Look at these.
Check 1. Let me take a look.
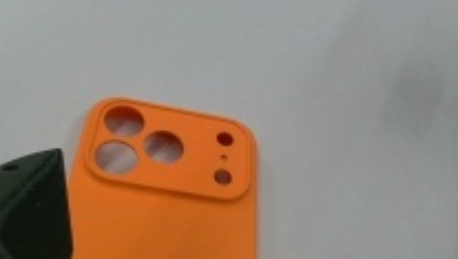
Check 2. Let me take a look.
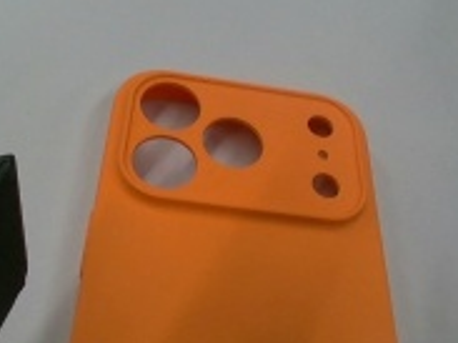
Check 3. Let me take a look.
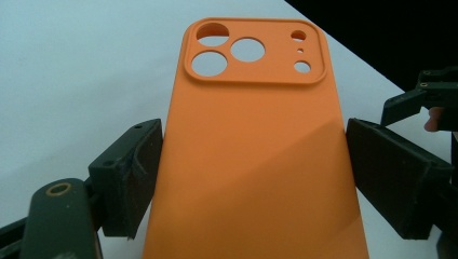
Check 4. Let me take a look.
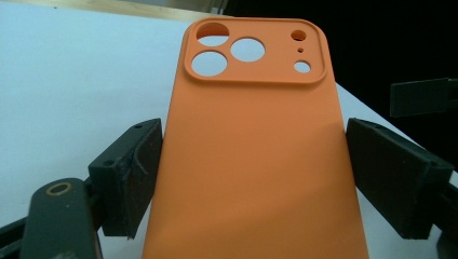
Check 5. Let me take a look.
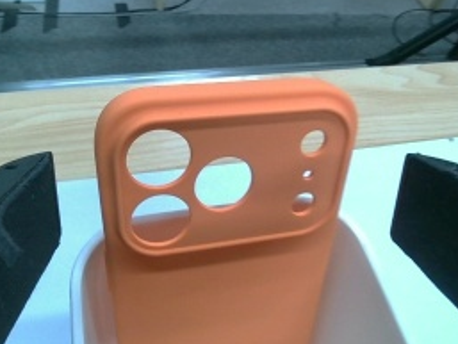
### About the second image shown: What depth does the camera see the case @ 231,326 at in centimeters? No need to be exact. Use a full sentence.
Seen from the camera, the case @ 231,326 lies at a depth of 12 centimetres.

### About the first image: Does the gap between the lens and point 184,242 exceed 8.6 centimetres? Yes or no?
Yes.

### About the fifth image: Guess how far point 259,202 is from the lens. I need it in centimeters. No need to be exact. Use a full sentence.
From the lens, point 259,202 is about 12 centimetres away.

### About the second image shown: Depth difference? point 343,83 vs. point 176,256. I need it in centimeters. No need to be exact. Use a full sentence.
The camera's distance to point 343,83 is greater than its distance to point 176,256 by 6 centimetres.

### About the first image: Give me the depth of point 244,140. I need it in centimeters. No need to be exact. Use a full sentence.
Point 244,140 is at a depth of 21 centimetres.

